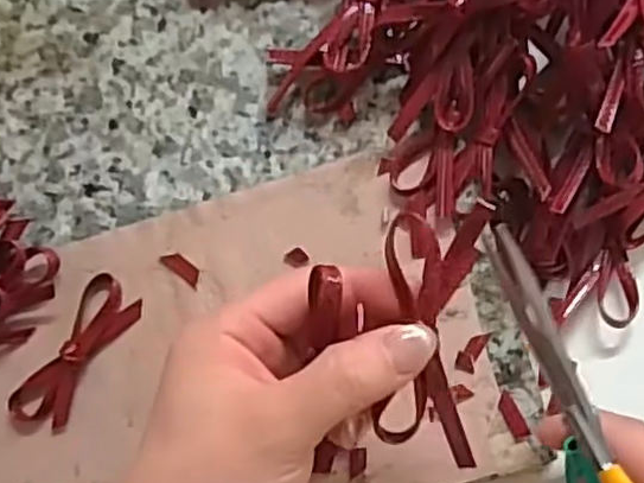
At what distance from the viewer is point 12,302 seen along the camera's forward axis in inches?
14.29

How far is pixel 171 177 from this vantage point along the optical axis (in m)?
0.38

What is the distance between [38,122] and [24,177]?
0.03m

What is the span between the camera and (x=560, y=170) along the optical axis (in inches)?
13.28

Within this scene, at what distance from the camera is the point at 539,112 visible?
1.131ft

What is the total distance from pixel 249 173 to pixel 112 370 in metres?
0.11

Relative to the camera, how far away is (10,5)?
16.20 inches

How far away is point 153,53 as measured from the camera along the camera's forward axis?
389 millimetres

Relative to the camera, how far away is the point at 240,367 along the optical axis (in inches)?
10.21

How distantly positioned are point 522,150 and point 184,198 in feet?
0.50

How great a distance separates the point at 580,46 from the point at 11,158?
10.21 inches

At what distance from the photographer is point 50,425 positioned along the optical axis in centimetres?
36.3

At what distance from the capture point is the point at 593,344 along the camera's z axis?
1.138 feet

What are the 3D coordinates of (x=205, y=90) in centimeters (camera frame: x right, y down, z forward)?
(-5.0, -6.7, 38.2)

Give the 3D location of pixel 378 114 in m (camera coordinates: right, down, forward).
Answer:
(0.028, -0.056, 0.364)

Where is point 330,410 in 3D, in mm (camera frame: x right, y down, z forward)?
(3, 52, 240)
